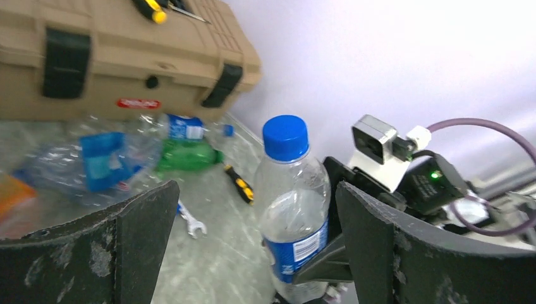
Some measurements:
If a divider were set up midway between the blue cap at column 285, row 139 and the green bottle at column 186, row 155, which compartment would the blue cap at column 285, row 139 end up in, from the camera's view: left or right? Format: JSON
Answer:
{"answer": "right"}
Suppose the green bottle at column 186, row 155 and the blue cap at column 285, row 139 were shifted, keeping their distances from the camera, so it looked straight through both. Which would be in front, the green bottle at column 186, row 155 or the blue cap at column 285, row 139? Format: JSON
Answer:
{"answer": "the blue cap"}
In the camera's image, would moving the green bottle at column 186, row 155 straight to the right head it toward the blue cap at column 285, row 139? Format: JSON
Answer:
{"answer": "yes"}
